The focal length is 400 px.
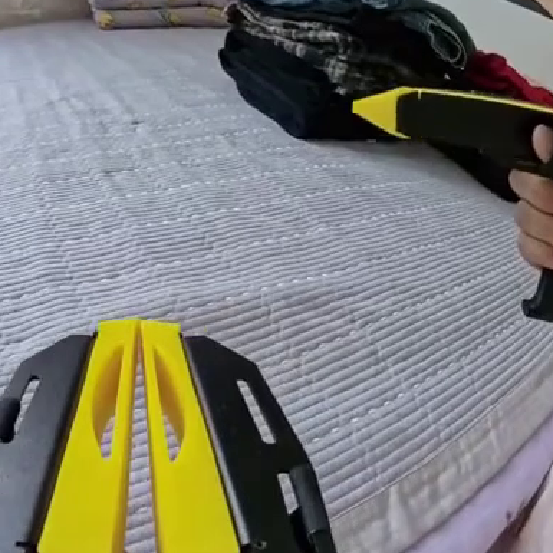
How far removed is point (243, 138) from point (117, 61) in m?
0.70

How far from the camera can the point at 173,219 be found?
516 millimetres

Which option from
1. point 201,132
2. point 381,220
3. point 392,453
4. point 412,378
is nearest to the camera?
point 392,453

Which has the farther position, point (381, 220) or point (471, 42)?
point (471, 42)

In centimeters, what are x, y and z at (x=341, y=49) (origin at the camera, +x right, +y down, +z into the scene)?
(15.2, -44.8, 76.2)

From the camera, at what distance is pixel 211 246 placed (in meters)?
0.49

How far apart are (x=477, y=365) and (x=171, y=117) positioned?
0.72 m

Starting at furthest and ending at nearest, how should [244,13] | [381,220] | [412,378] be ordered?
1. [244,13]
2. [381,220]
3. [412,378]

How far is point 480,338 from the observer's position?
0.48 meters

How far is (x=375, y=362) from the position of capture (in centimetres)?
40.8

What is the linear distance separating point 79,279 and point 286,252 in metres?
0.25

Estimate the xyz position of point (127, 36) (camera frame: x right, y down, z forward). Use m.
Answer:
(-0.555, -1.025, 1.462)

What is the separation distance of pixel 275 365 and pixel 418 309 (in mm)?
214

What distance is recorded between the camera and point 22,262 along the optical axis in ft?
1.27

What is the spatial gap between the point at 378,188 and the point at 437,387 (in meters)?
0.41

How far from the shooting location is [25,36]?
4.663ft

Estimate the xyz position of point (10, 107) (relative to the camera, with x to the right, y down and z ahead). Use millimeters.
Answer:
(-582, -414, 752)

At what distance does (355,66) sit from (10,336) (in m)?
0.79

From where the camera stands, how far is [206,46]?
1444 millimetres

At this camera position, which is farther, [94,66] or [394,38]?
[94,66]

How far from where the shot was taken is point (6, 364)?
28.3cm

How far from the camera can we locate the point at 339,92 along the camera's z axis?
81.6cm

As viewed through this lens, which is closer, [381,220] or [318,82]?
[381,220]
